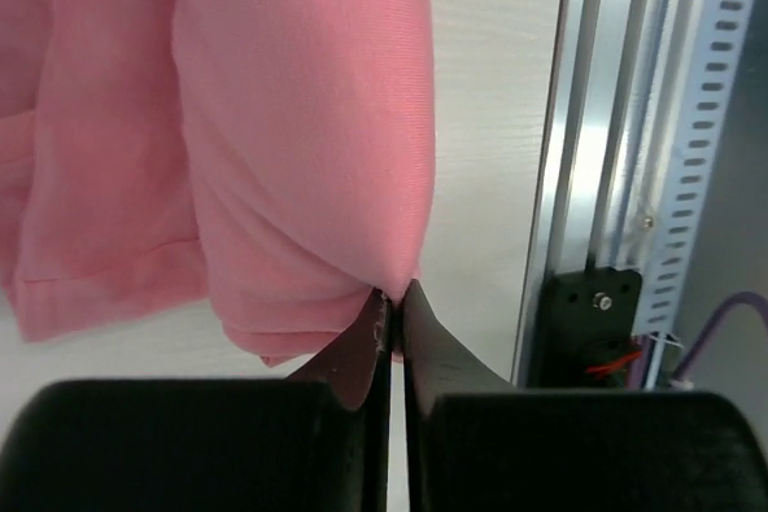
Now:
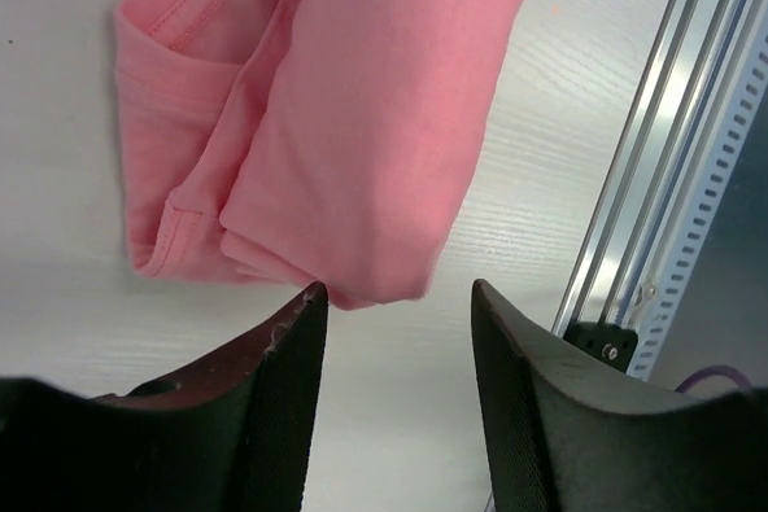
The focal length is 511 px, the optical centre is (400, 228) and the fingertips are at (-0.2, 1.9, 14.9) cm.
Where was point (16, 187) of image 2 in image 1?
out of view
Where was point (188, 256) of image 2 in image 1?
[58, 320]
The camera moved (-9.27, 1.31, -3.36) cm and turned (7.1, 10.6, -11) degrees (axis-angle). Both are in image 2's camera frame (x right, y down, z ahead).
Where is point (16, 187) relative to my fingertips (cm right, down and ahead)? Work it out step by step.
Same point in image 1: out of view, so can't triangulate
Estimated depth ≈ 16.9 cm
Right of the camera ≈ -12.9 cm
Down from the camera ≈ -1.4 cm
Offset = (right, down, depth) - fingertips = (-12.9, -1.4, 16.9) - (-0.2, 1.9, 14.9) = (-12.7, -3.3, 2.0) cm
If I closed now, would that point be between the fingertips? no
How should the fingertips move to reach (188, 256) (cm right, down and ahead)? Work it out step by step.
Same point in image 1: (58, 320)
Lens distortion: small
Corrected for the turn = (58, 320) rotated by (-7.1, -10.6, 11) degrees = (-133, 317)
Parallax in x = -133 - 188 = -321 px
Pixels from centre = -133 - 400 = -533 px
Depth = (focal length × move right - pixels from centre × move ahead) / parallax = (511 × (-9.27) - (-533) × (-3.36)) / (-321) = (-4736.97 - 1790.88) / (-321) = -6527.85 / (-321) = 20.3 cm
Right of the camera = (x - centre x) × depth / focal length = (188 - 400) × 20.3 / 511 = -8.4 cm
Down from the camera = (y - centre y) × depth / focal length = (256 - 228) × 20.3 / 511 = 1.1 cm
Offset = (right, down, depth) - fingertips = (-8.4, 1.1, 20.3) - (-0.2, 1.9, 14.9) = (-8.2, -0.8, 5.4) cm
If I closed now, would that point be between the fingertips? no
